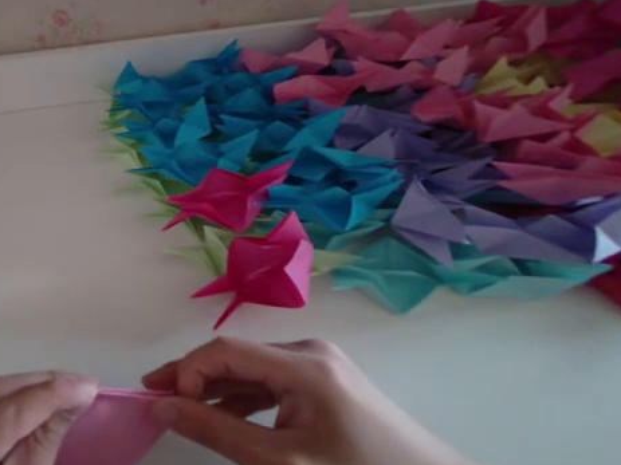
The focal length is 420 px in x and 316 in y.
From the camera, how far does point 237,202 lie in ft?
1.115

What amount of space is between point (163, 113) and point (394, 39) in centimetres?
26.3

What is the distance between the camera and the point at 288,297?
1.057ft

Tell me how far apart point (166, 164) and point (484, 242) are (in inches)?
9.26

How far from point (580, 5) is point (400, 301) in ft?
1.587

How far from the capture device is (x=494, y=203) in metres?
0.441

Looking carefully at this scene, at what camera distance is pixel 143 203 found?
1.242 ft

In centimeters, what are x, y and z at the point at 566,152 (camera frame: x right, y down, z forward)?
(18.2, -9.1, 45.1)

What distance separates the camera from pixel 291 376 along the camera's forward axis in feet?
0.759

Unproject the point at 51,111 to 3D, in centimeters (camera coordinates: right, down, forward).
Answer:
(-27.4, -17.6, 40.8)

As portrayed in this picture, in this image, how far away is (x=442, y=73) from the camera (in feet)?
1.557

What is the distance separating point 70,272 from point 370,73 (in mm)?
382

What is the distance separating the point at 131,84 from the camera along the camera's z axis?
15.86 inches

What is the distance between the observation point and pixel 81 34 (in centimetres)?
39.1

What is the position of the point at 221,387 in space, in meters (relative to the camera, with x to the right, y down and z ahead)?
(-0.051, 0.117, 0.276)

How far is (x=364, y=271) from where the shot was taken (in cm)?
37.0

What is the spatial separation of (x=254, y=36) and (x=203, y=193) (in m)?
0.288
